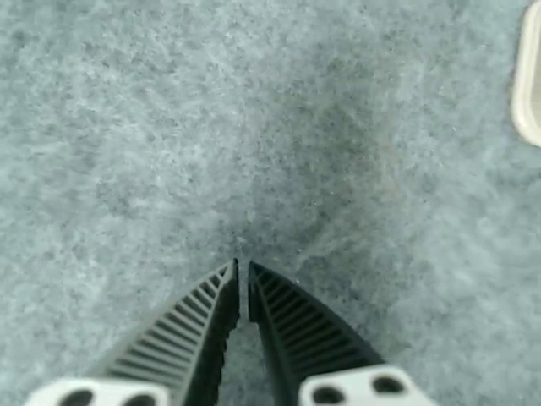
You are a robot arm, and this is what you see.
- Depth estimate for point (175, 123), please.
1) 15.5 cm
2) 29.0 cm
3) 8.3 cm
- 1)
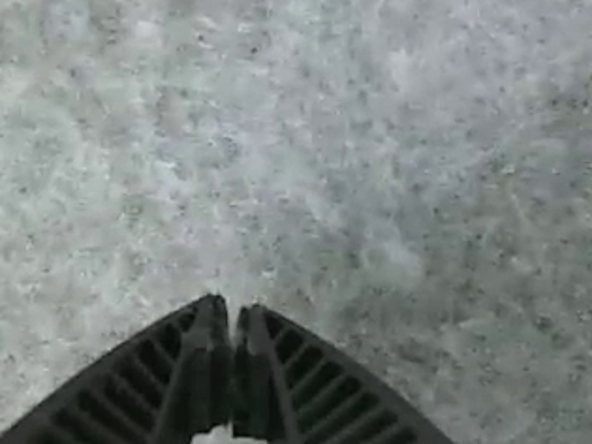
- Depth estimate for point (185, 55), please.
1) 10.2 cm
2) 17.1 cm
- 2)
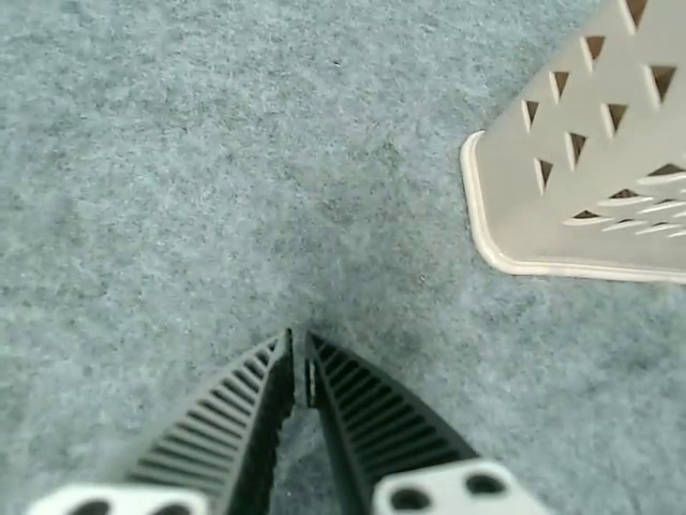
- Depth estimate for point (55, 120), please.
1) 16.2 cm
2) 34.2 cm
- 1)
